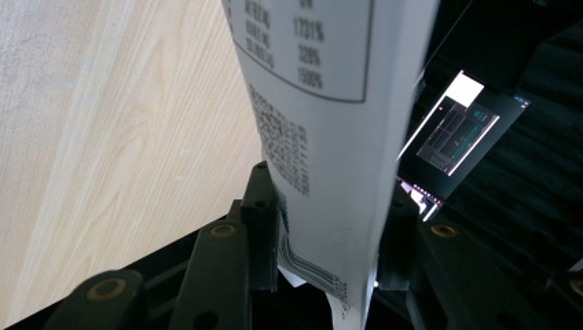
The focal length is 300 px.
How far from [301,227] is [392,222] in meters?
0.024

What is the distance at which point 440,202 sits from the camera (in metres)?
1.505

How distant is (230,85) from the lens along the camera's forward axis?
345 mm

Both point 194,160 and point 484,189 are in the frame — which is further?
point 484,189

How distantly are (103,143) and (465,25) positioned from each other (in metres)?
1.620

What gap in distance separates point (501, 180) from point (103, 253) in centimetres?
202.6

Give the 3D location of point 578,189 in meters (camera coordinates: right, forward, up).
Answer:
(1.598, 1.654, -0.136)

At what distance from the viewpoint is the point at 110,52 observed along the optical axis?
0.202 meters

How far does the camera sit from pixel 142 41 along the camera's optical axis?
21.6 centimetres

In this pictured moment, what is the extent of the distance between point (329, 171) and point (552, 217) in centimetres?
227.1

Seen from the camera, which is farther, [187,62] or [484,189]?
[484,189]

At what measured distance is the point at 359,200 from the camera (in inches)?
2.47

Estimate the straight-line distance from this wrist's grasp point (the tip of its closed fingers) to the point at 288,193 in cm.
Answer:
3.8

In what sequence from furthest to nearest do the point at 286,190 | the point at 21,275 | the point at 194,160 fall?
the point at 194,160, the point at 21,275, the point at 286,190

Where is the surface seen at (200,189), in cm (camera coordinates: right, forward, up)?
(-13.4, 43.9, -3.6)

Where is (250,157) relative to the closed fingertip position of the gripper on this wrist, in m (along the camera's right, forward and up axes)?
(-0.080, 0.422, 0.019)

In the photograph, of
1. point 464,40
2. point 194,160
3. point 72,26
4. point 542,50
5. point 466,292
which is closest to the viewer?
point 466,292

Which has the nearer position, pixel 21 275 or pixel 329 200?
pixel 329 200

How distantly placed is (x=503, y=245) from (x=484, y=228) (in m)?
0.153

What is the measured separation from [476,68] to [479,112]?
0.718 ft

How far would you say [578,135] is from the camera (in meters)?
1.586

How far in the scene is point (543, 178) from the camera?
5.536 feet

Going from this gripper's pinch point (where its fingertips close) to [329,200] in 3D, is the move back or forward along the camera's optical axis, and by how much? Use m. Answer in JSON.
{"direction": "back", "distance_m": 0.046}

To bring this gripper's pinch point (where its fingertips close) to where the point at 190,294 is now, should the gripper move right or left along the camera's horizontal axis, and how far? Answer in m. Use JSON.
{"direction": "left", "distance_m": 0.027}

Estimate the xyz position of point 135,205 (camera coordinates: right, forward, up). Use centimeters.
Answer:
(-17.1, 32.7, -4.5)

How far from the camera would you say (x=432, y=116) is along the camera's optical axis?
143.1 centimetres

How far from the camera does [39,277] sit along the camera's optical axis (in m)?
0.269
